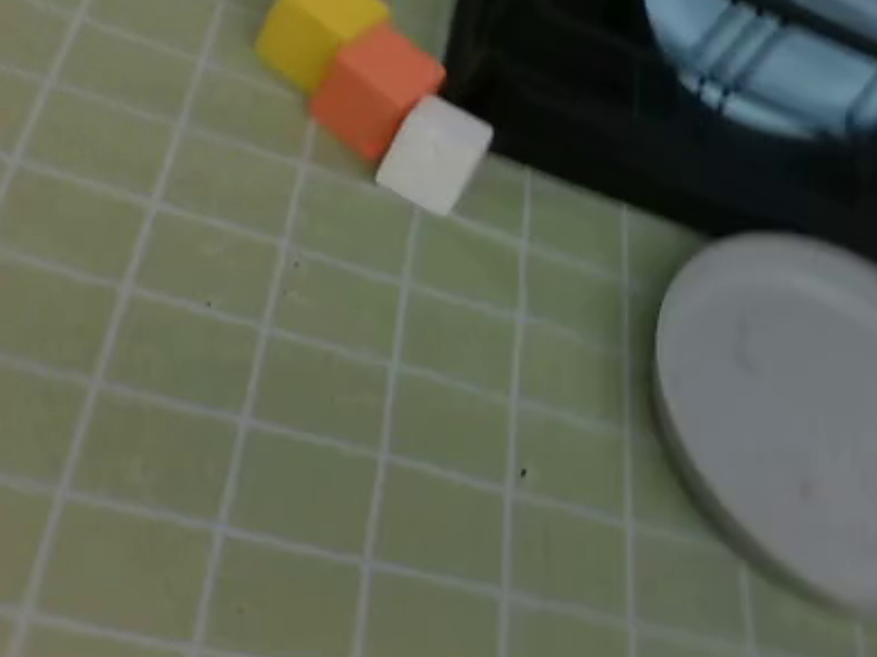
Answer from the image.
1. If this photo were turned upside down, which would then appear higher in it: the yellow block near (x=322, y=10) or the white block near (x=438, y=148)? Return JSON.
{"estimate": "the white block"}
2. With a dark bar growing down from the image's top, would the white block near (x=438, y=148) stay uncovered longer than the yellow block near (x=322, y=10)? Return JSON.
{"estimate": "yes"}
